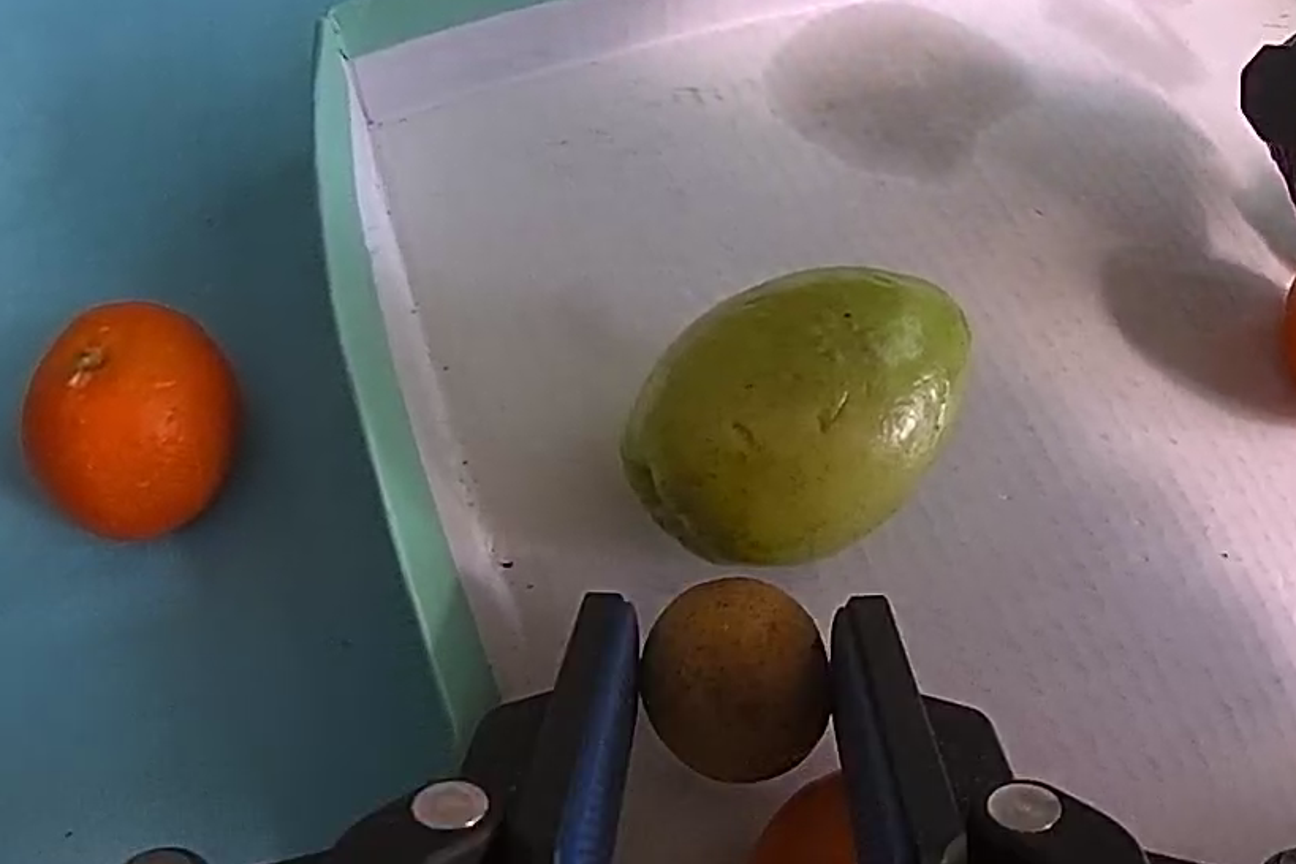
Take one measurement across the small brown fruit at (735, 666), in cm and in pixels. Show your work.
Real size ≈ 2.6 cm
Endpoints: (735, 576), (735, 784)
Size in pixels = 784 - 576 = 208 px
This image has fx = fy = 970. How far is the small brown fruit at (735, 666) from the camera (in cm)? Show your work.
Depth = focal length · real size / size in pixels = 970 · 2.6 / 208 = 12.1 cm
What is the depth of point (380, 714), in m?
0.133
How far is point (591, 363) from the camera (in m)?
0.162
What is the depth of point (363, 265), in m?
0.139
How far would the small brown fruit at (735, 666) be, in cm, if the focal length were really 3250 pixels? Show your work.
Depth = focal length · real size / size in pixels = 3250 · 2.6 / 208 = 40.6 cm
